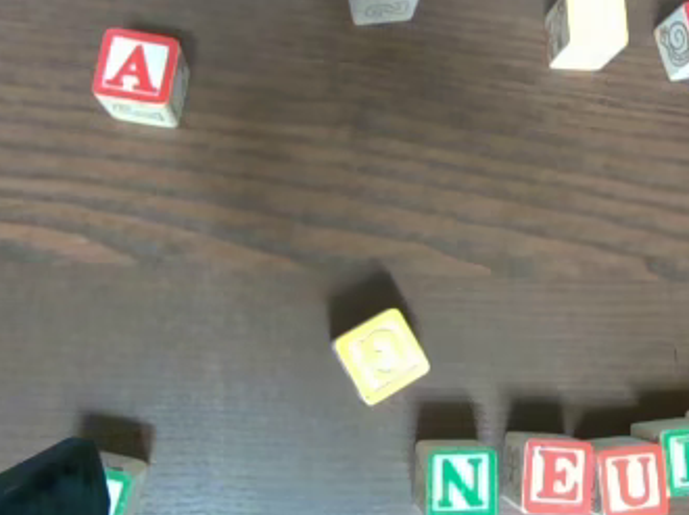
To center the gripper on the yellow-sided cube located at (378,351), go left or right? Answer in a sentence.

I'd say left.

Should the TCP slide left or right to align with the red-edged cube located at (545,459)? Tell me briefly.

My answer: right.

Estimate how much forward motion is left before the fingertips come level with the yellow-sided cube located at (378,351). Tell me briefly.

Looks like 15.9cm.

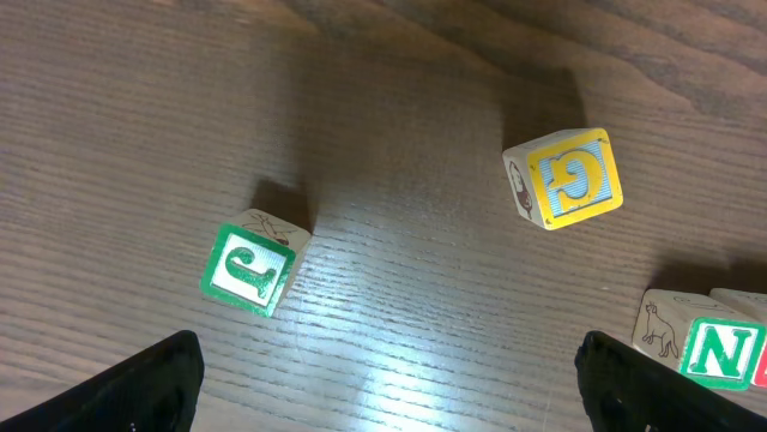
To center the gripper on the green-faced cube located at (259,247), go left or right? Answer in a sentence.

I'd say left.

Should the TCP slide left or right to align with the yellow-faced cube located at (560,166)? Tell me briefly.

My answer: right.

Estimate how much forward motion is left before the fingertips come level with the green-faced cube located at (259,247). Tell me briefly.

Looks like 5.3cm.

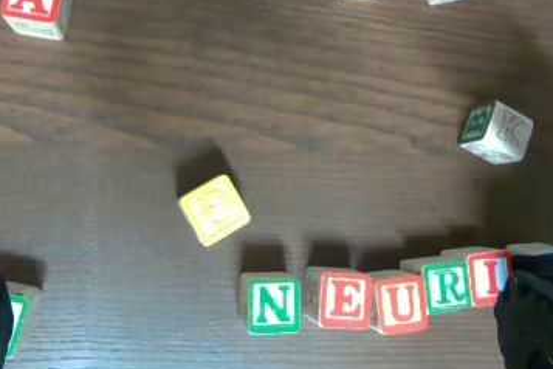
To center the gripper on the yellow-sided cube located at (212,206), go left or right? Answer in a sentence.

I'd say left.

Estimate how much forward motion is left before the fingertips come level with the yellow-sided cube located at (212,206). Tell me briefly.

Looks like 15.8cm.

